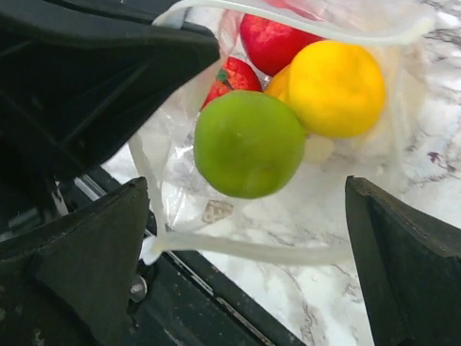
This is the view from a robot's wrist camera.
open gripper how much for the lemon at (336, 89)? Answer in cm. 7.1
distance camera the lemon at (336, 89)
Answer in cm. 23.2
